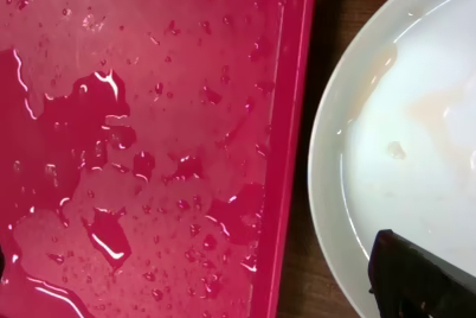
Is the tray seen at column 49, row 37 on the gripper's right or left side?
left
is the plate seen at column 474, row 145 more right than the gripper fingers
True or false?
True
in gripper frame, up/down to the tray seen at column 49, row 37? Use centimeters.
1.3 up
